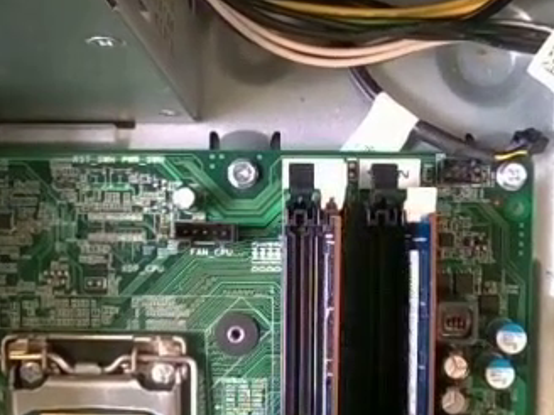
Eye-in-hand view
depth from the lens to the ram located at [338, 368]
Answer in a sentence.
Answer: The distance from the camera to the ram located at [338, 368] is 15.5 centimeters.
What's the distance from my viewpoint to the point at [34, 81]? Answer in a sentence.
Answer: The point at [34, 81] sits 14.6 centimeters from the camera.
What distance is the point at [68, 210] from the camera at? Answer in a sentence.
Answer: Looking through the camera, the point at [68, 210] is about 18.2 centimeters away.
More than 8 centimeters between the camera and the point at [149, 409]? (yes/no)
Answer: yes
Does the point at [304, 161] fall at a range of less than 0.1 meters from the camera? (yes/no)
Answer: no
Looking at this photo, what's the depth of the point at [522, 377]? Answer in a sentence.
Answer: From the lens, the point at [522, 377] is about 17.9 centimeters away.
